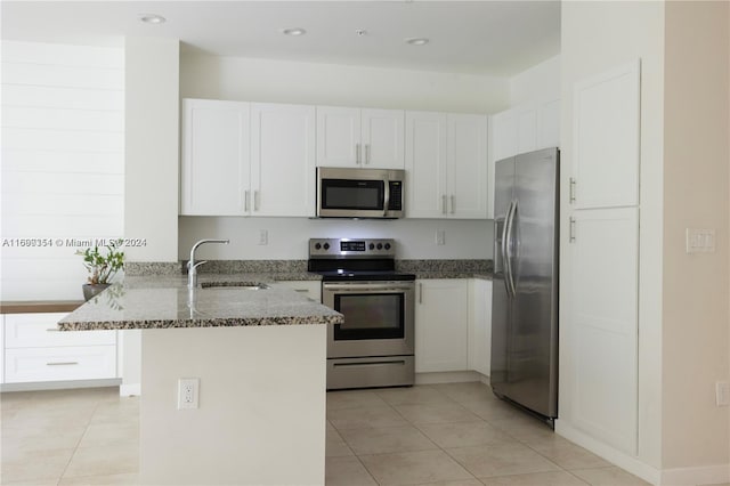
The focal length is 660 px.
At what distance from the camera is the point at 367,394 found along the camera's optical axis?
484 centimetres

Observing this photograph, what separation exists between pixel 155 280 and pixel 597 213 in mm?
2713

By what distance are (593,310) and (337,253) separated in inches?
93.8

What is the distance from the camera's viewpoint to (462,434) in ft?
12.7

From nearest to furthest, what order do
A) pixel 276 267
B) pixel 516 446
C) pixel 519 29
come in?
pixel 516 446, pixel 519 29, pixel 276 267

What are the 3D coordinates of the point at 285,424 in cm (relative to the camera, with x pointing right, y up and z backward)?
(-32, -74, -269)

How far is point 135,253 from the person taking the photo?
4703 mm

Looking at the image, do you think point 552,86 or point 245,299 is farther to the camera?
point 552,86

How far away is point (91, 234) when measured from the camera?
5.04m

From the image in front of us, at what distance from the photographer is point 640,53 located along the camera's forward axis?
3.19 m

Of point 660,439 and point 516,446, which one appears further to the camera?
point 516,446

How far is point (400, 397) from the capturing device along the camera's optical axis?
4.76 meters

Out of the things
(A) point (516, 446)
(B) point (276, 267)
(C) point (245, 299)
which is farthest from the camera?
(B) point (276, 267)

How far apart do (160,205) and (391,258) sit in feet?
6.30

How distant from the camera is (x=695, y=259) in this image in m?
3.10

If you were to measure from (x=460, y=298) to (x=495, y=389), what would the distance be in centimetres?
84

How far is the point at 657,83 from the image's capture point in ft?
10.1

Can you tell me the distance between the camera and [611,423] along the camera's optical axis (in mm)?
3359

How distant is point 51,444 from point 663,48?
3727mm

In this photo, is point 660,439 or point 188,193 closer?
point 660,439

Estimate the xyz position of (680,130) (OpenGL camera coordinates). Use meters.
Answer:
(1.47, 0.52, -3.06)

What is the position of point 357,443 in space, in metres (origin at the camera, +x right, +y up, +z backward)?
(-0.04, -1.12, -3.67)

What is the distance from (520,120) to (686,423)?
99.4 inches
